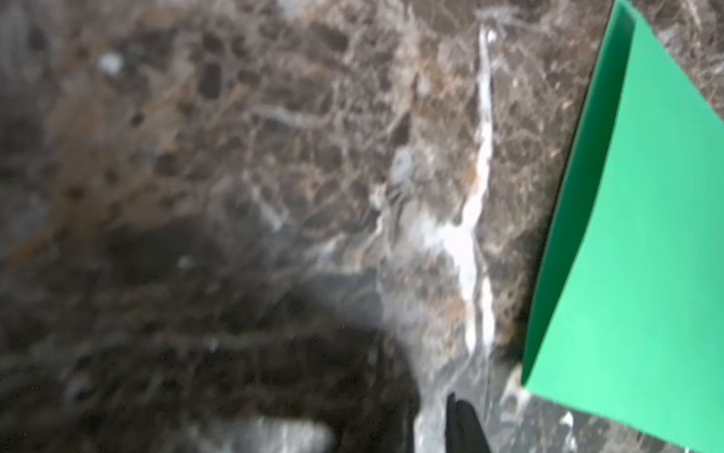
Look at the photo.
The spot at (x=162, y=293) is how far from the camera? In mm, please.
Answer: 79 millimetres
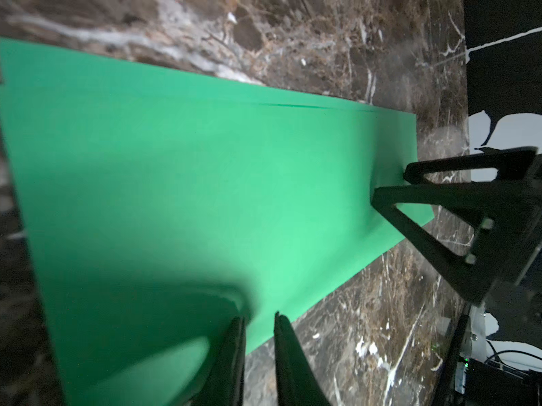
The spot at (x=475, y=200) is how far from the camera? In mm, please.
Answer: 129 millimetres
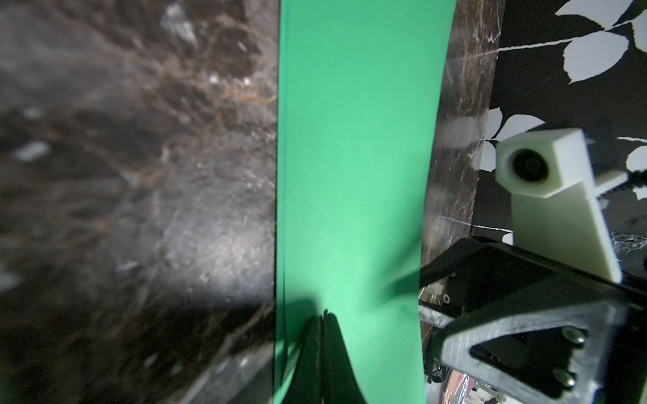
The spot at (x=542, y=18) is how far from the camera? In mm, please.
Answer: 426 millimetres
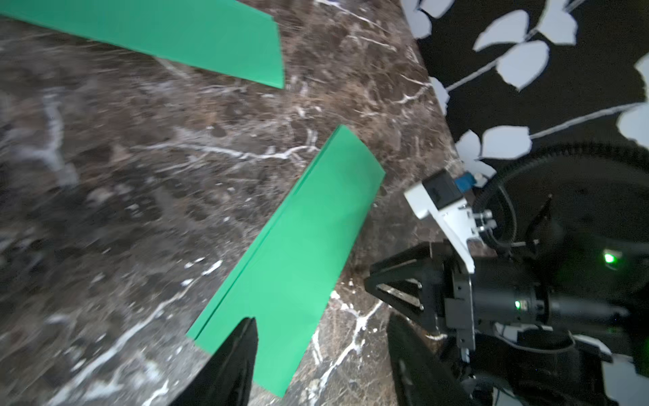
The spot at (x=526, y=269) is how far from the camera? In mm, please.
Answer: 193 millimetres
